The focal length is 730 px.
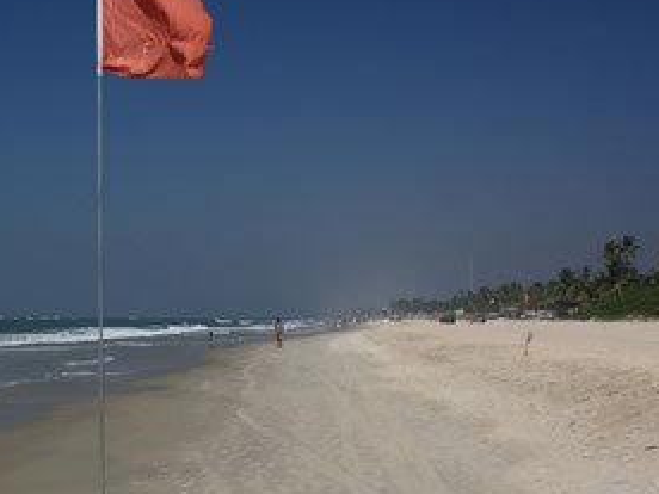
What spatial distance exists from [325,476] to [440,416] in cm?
630

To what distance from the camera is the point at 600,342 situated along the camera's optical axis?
37205 mm

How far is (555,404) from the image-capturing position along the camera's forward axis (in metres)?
17.1

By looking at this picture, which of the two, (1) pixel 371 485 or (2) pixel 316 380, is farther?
(2) pixel 316 380

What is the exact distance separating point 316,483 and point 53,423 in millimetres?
8868

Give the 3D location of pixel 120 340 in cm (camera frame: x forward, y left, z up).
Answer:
(7326, 2174, -970)

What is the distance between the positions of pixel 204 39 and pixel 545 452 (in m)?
8.72

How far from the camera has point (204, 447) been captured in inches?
528

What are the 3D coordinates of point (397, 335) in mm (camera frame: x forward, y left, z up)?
(67905, -5919, -8204)

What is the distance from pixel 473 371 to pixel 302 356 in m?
17.8

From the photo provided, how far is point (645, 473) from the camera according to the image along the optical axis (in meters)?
10.6

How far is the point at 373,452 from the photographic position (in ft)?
41.7

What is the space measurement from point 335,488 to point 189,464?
9.84 feet

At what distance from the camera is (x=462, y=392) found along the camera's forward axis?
68.1 feet

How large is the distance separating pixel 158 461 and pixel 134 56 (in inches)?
295

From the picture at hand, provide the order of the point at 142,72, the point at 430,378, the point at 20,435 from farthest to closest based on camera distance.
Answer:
the point at 430,378 > the point at 20,435 > the point at 142,72

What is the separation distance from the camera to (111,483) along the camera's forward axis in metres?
10.4

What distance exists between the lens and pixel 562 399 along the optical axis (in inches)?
690

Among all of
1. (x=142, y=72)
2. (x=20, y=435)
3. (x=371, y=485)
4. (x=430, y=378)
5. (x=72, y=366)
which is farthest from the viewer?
(x=72, y=366)

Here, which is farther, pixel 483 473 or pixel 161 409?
pixel 161 409

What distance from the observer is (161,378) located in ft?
96.4

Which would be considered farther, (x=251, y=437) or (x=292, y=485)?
(x=251, y=437)

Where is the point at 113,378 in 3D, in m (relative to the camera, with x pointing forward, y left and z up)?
(29.29, 9.02, -5.48)
